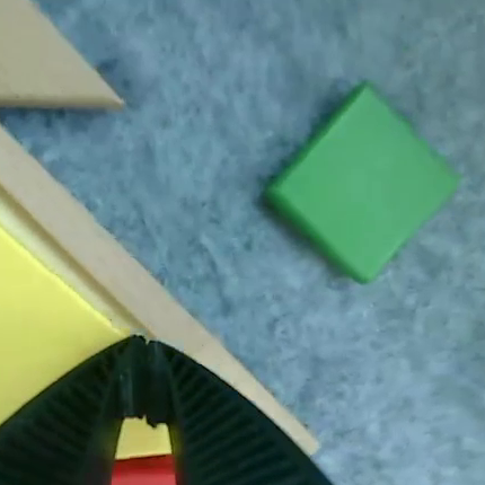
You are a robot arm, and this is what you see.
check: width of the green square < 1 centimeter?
No
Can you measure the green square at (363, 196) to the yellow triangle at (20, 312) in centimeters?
Around 8.6 centimeters
